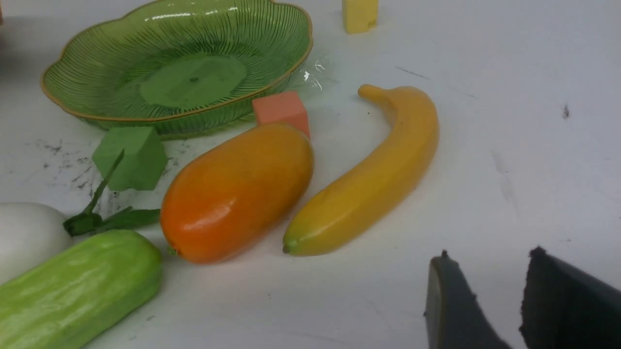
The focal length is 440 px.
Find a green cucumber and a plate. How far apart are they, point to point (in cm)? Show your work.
Green cucumber: at (74, 294), depth ≈ 21.8 cm
Plate: at (169, 68), depth ≈ 46.0 cm
Offset across the image ≈ 17.8 cm
Depth offset = 46.0 - 21.8 = 24.2 cm
Straight-line distance = sqrt(offset across the image^2 + depth offset^2) = sqrt(17.8^2 + 24.2^2) = 30.0 cm
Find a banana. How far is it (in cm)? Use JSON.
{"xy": [361, 197], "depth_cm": 26.7}
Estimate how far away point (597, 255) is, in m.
0.253
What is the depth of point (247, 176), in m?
0.251
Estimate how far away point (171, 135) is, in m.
0.357
